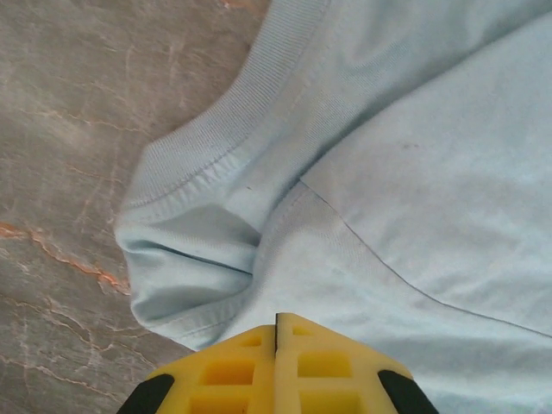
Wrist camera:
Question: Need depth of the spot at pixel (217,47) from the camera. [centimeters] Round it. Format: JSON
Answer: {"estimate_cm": 12}

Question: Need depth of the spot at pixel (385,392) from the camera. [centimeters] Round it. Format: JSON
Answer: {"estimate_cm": 6}

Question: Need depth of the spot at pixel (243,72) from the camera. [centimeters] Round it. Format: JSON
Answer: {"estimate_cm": 12}

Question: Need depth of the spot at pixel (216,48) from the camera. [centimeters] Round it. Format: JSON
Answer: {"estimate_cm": 12}

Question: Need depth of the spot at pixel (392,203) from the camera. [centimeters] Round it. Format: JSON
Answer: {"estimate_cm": 12}

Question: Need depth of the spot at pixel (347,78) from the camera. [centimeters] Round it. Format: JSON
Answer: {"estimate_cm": 12}

